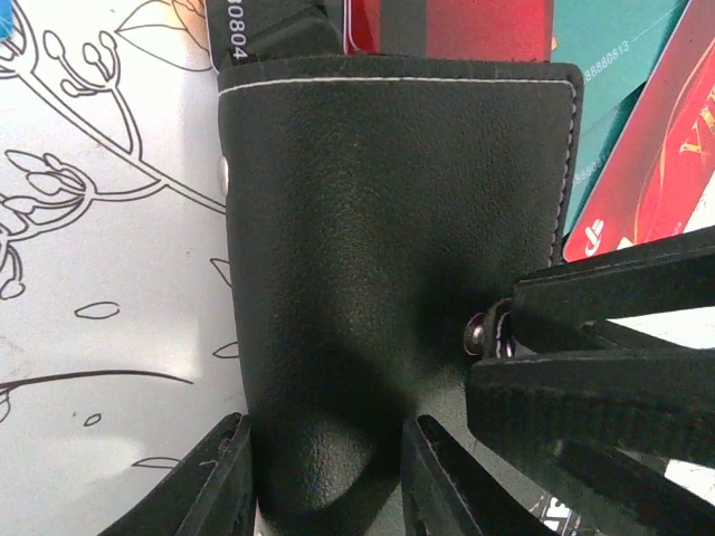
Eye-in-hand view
1. In the wrist cam view, is the red VIP card at pixel <492, 30> up or down from where the gripper points, and by how much?
[A] up by 0.07 meters
[B] down by 0.07 meters
A
2. To aim at the card holder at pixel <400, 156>, where should the TCP go, across and up or down?
[A] right by 0.01 meters, up by 0.05 meters
[B] right by 0.01 meters, down by 0.05 meters
A
3. I need the approach-axis distance from the fingertips to the red VIP card at pixel <492, 30>.
[A] 0.01 meters
[B] 0.09 meters
[C] 0.05 meters
[D] 0.02 meters
C
